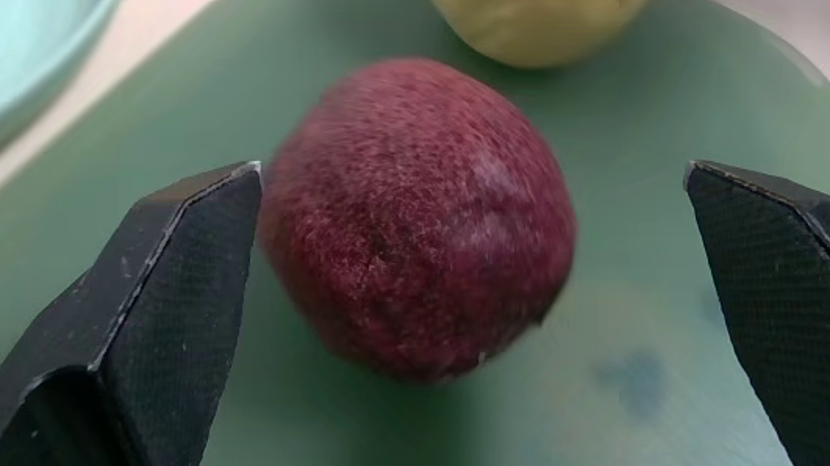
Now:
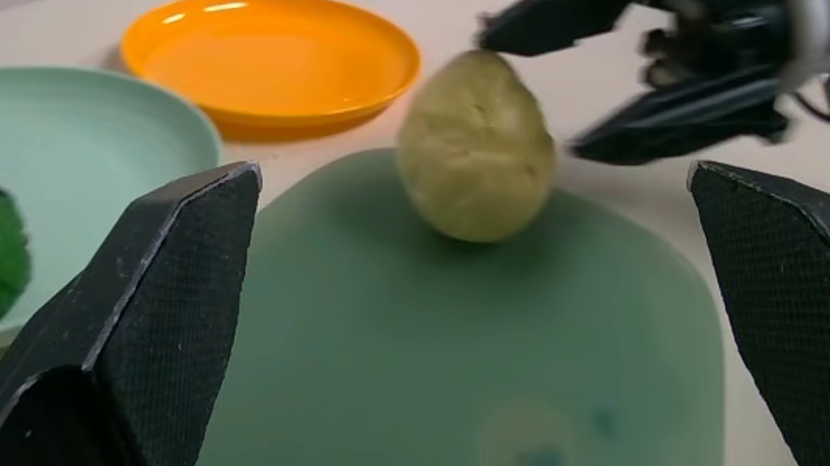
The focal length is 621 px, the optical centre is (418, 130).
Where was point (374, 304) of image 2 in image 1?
hidden
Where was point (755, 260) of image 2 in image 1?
on the gripper
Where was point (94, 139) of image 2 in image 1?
out of view
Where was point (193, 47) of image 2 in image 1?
out of view
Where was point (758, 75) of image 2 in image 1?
out of view
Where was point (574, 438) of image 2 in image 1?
[680, 335]
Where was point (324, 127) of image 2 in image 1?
out of view
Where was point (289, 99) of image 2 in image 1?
out of view
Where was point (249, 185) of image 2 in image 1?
on the gripper
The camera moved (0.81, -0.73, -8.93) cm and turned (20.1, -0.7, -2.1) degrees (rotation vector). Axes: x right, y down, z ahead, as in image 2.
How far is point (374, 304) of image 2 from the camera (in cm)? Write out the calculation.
In image 1: hidden, so can't triangulate
Estimated depth ≈ 24.9 cm
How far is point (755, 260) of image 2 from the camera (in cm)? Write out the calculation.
In image 1: it moves with the camera, so can't triangulate
Estimated depth ≈ 8.2 cm
